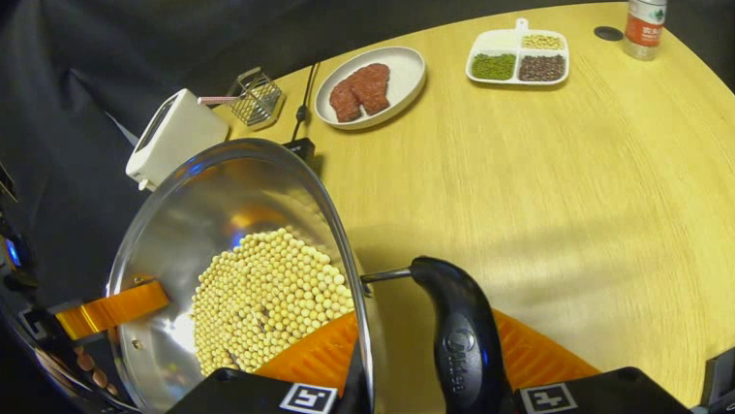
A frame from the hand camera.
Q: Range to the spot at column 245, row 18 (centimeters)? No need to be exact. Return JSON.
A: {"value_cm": 56}
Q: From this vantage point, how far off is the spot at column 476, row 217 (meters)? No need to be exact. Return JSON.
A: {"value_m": 0.32}
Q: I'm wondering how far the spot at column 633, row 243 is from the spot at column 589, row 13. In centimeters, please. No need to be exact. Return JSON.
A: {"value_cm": 55}
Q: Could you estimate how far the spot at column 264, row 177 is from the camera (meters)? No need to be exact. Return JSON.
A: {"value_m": 0.20}
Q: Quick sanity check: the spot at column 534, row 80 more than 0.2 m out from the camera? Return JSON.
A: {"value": true}
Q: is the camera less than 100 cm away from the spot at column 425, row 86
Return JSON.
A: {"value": true}
